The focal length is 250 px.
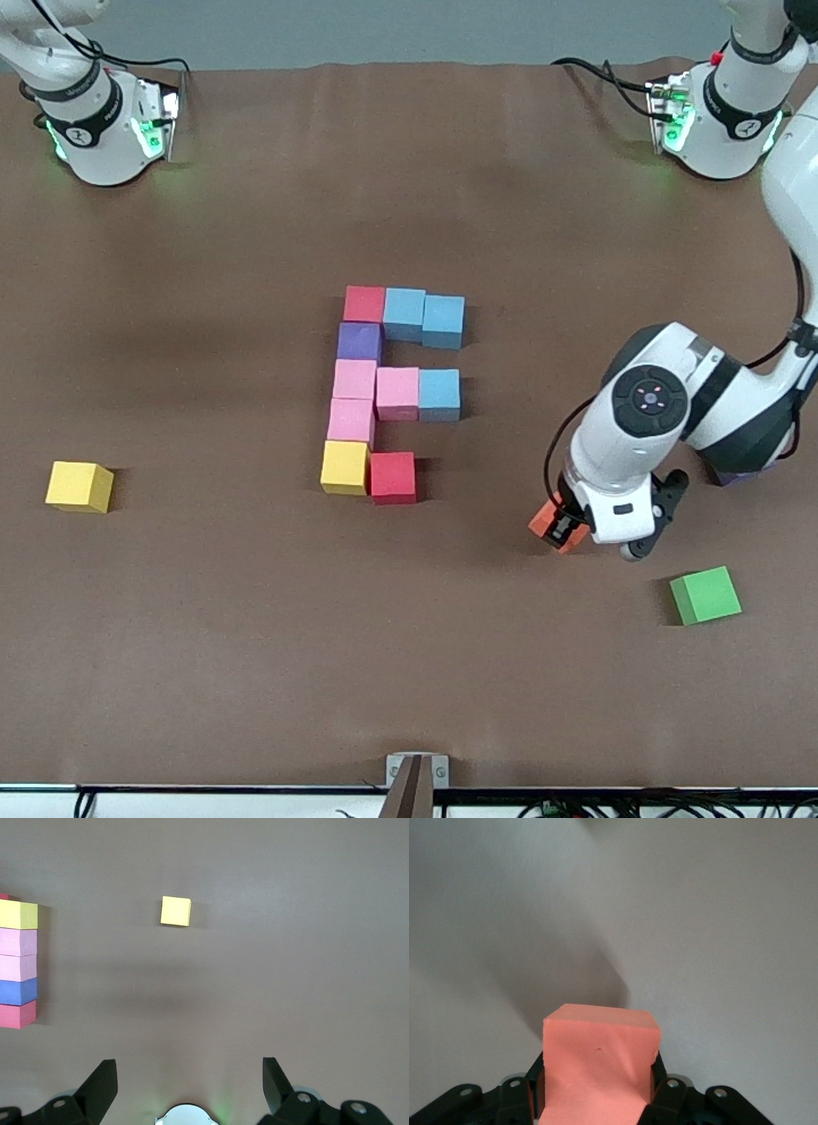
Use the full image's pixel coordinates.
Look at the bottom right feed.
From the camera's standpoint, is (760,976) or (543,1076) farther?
(760,976)

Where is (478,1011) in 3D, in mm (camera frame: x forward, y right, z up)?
(204, -109, -32)

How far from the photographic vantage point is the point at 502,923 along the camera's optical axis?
7.76 inches

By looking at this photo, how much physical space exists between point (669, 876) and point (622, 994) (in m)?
0.104

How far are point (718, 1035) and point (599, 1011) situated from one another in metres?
0.133

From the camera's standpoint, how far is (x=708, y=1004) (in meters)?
0.222

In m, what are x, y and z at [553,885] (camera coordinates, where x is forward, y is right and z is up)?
(0.197, -0.047, 0.067)

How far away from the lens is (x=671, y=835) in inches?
7.88

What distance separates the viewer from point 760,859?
0.209 m

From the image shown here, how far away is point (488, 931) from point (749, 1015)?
23.4 centimetres

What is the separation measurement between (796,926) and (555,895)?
20.9 centimetres

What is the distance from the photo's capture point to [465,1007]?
8.00 inches

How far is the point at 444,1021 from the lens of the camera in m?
0.203

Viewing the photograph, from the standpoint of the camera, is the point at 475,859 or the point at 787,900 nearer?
the point at 475,859

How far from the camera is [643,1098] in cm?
12.8

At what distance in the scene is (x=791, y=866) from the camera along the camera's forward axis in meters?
0.212

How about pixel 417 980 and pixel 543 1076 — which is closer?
pixel 543 1076
